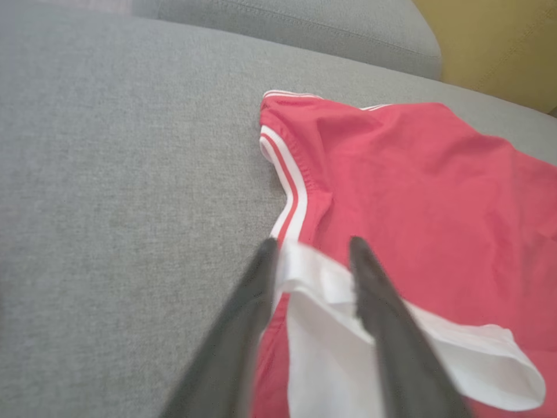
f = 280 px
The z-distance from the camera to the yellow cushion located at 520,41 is 46 cm.
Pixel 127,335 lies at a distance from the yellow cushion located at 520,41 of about 71 cm.
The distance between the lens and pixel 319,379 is 12 cm.
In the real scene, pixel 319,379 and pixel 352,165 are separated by 13 cm, point to point.
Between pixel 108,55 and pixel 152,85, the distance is 4 cm.
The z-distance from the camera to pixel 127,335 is 13 cm.
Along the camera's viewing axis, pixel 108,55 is 22 cm out.
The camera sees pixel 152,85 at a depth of 21 cm.
